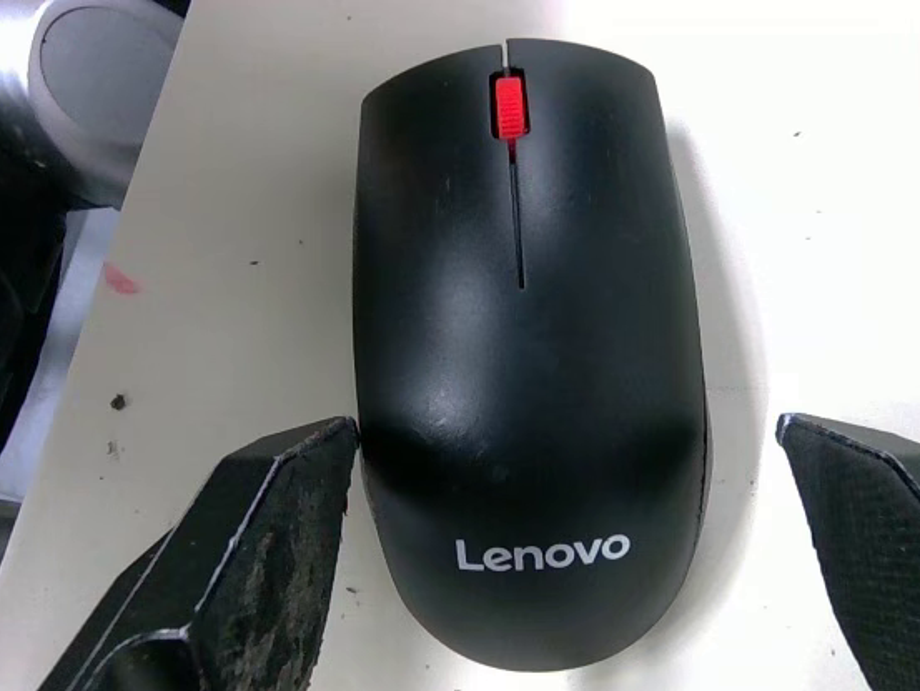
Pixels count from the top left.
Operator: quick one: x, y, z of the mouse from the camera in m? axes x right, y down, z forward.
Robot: (0.004, -0.003, 0.099)
